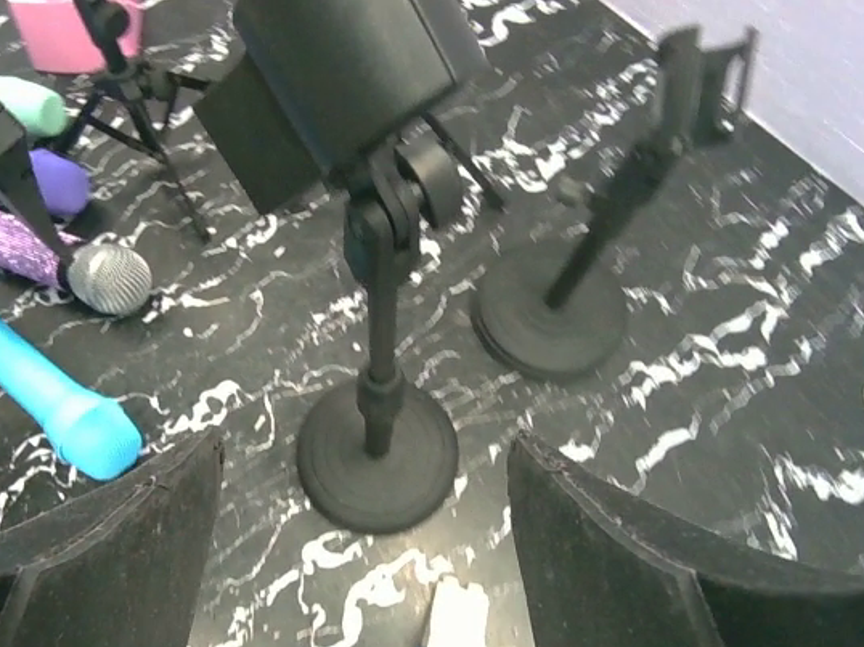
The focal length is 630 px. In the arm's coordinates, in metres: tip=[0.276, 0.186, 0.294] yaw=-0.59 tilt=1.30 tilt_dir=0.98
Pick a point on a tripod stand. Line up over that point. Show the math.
Tripod stand: pixel (130, 82)
Spot straight below the gripper: (364, 579)
Offset right in the image ~ -0.167 m
Offset up in the image ~ 0.319 m
Image right, in the arm's axes = (cos(yaw), sin(yaw)) = (cos(-0.59), sin(-0.59)) = (0.831, -0.556)
Image up, in the arm's axes = (-sin(yaw), cos(yaw)) = (0.556, 0.831)
Move = offset right * image right + offset up * image up = -0.167 * (0.831, -0.556) + 0.319 * (0.556, 0.831) = (0.039, 0.358) m
New position = tip + move = (0.276, 0.186) + (0.039, 0.358) = (0.315, 0.544) m
Distance to move = sqrt(0.039**2 + 0.358**2) = 0.360 m
Lined up to begin with (within 0.02 m)? 0.360 >= 0.02, so no
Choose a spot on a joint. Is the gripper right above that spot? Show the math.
Joint: pixel (379, 400)
Spot straight below the gripper: (364, 579)
Offset right in the image ~ 0.007 m
Offset up in the image ~ 0.067 m
Image right, in the arm's axes = (cos(yaw), sin(yaw)) = (cos(-0.59), sin(-0.59)) = (0.831, -0.556)
Image up, in the arm's axes = (-sin(yaw), cos(yaw)) = (0.556, 0.831)
Move = offset right * image right + offset up * image up = 0.007 * (0.831, -0.556) + 0.067 * (0.556, 0.831) = (0.043, 0.052) m
New position = tip + move = (0.276, 0.186) + (0.043, 0.052) = (0.319, 0.238) m
Distance to move = sqrt(0.043**2 + 0.052**2) = 0.067 m
Lined up (within 0.02 m)? 0.067 >= 0.02, so no
